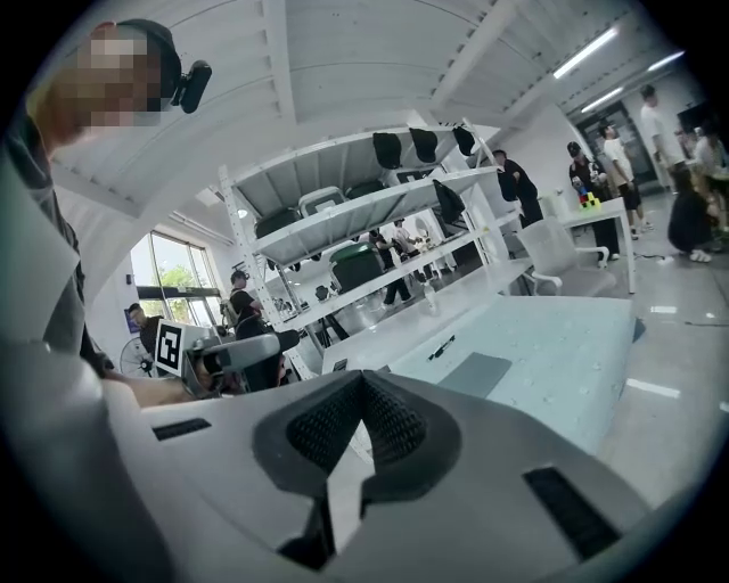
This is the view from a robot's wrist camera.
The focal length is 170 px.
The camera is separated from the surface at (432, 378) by 53.8 centimetres.
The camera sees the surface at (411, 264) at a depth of 87.4 centimetres.
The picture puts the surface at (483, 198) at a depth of 155.6 centimetres.
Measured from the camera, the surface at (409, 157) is 131.1 centimetres away.
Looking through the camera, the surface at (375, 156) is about 112.7 centimetres away.
